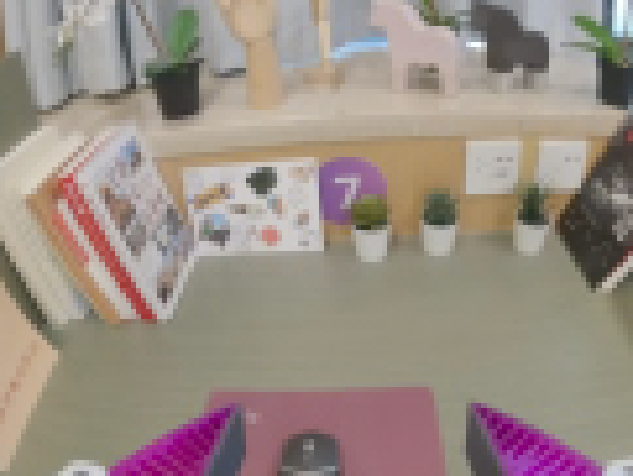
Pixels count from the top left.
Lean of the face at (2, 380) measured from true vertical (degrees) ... 12
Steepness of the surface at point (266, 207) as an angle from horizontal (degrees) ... 82
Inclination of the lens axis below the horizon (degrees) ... 35
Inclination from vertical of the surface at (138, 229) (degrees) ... 12
